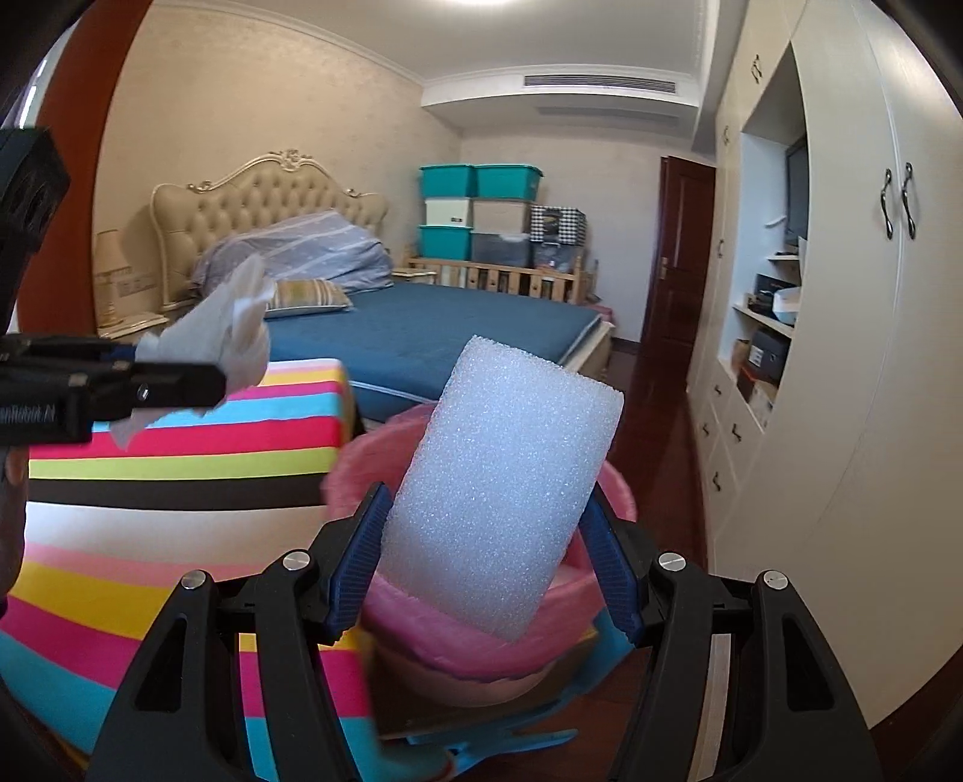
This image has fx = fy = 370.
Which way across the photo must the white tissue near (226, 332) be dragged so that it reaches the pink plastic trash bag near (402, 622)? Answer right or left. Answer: Right.
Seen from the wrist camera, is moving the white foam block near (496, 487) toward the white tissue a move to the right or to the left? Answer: Left.
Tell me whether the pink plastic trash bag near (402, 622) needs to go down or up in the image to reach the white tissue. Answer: Up.
